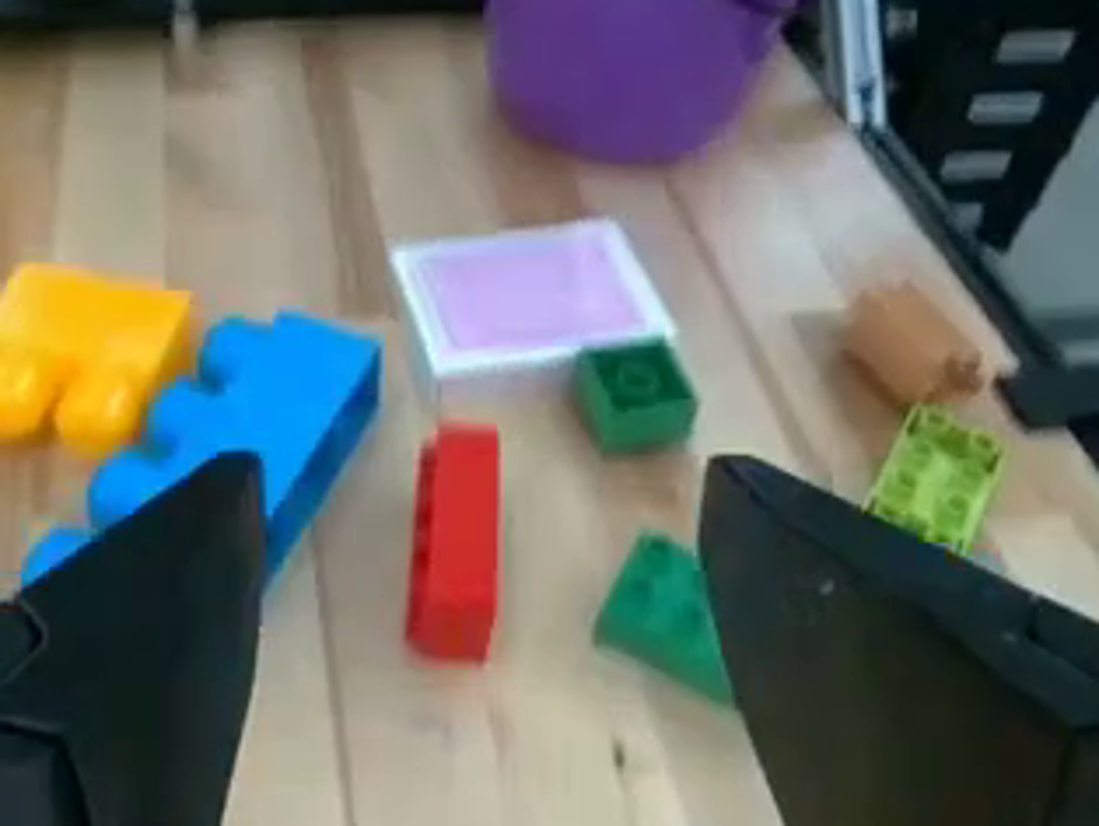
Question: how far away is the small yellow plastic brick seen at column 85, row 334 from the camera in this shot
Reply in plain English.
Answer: The small yellow plastic brick seen at column 85, row 334 is at a depth of 37.8 centimetres.

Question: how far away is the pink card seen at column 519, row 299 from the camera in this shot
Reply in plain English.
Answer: The pink card seen at column 519, row 299 is at a depth of 41.5 centimetres.

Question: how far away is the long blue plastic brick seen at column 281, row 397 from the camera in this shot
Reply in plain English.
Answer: The long blue plastic brick seen at column 281, row 397 is at a depth of 36.0 centimetres.

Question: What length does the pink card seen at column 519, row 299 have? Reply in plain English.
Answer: The overall length of the pink card seen at column 519, row 299 works out to 9.2 centimetres.

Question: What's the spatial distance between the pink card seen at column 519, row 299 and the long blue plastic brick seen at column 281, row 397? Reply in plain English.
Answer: Straight-line distance, the pink card seen at column 519, row 299 to the long blue plastic brick seen at column 281, row 397: 10.3 centimetres.

